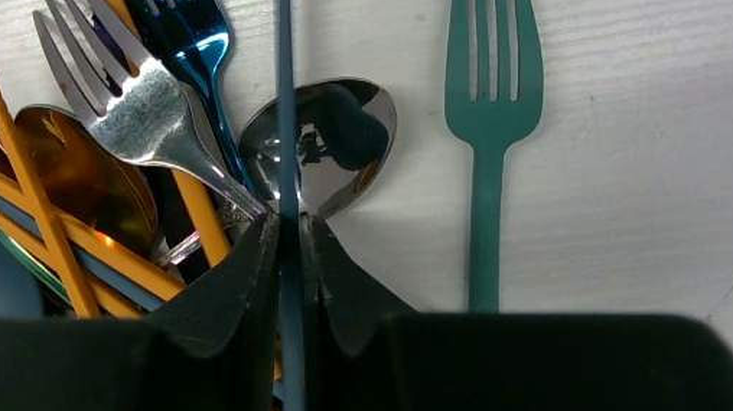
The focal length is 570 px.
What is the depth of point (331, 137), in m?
0.142
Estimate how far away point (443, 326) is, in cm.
3.4
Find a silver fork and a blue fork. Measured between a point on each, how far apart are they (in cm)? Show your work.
Silver fork: at (140, 121), depth: about 14.3 cm
Blue fork: at (182, 23), depth: about 15.6 cm
Gap in the image plane: about 2.9 cm
Depth gap = 15.6 - 14.3 = 1.3 cm
Straight-line distance = sqrt(gap in the image plane^2 + depth gap^2) = sqrt(2.9^2 + 1.3^2) = 3.2 cm
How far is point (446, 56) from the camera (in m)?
0.146
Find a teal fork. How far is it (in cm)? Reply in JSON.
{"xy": [486, 120], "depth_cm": 14.6}
